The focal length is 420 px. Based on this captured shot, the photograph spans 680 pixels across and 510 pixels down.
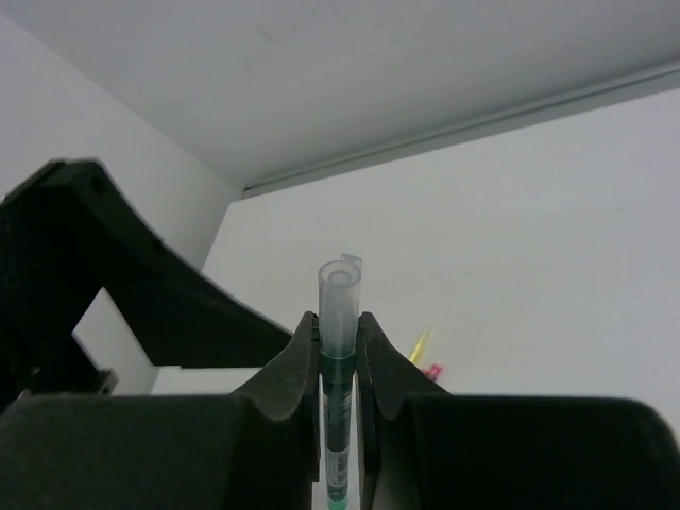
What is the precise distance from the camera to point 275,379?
3.42 inches

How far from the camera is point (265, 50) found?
1.905 ft

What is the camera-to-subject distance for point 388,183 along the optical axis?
577 millimetres

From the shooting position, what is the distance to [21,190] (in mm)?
135

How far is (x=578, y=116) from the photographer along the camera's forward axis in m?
0.440

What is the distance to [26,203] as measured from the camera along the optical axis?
0.136 metres

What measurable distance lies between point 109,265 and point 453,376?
1.041ft

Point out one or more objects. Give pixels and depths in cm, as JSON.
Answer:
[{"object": "pen", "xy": [340, 308], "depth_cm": 11.5}]

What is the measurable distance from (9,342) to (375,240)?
1.418 feet

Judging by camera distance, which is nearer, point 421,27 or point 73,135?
point 421,27

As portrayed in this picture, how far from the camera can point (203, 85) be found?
2.215 feet

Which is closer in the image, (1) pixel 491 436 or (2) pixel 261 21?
(1) pixel 491 436

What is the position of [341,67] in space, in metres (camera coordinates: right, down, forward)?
(-0.005, -0.261, 0.570)

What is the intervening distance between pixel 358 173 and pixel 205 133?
13.52 inches

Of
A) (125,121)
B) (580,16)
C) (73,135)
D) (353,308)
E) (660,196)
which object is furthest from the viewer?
(125,121)

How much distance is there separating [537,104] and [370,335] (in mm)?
492

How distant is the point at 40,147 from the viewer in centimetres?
66.9

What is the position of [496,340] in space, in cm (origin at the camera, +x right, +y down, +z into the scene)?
(13.8, 7.5, 38.0)
